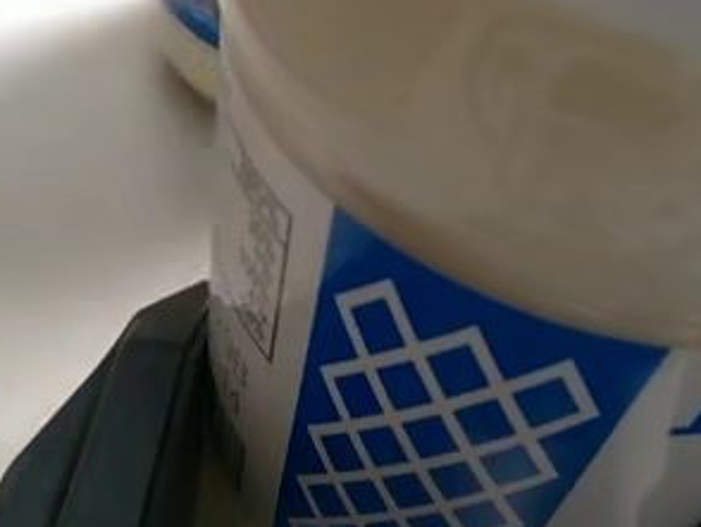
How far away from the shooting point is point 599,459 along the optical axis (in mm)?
67

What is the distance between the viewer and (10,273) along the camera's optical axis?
0.424 ft

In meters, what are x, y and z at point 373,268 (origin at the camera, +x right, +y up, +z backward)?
(0.001, 0.000, -0.061)

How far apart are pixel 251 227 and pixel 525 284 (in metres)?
0.021

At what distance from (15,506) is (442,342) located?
1.33 inches

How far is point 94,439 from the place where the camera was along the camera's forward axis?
74 mm

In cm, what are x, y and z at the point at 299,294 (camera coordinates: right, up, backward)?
(-0.4, -0.2, -6.6)

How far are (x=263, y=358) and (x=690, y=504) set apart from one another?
35 millimetres

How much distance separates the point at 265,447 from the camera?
3.14 inches

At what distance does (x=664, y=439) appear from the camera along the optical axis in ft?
0.213

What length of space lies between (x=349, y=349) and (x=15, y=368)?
6.7 centimetres

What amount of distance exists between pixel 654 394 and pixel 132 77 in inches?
4.92

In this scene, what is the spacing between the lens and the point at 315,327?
6.7cm

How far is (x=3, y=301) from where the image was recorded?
0.125 metres

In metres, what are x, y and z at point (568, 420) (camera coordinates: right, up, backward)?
(0.015, -0.011, -0.064)

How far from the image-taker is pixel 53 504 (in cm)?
6.9

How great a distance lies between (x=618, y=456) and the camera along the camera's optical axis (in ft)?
0.219
